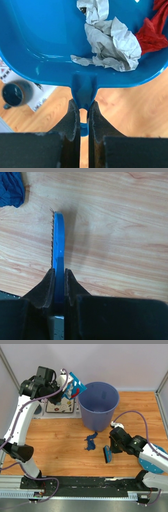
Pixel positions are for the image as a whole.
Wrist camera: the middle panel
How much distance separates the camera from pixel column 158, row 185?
The depth of pixel column 158, row 185 is 22.4 centimetres.

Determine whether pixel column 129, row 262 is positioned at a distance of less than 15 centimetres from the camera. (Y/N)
N

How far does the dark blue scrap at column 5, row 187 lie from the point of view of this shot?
As far as I can tell, the dark blue scrap at column 5, row 187 is 20.3 centimetres from the camera.

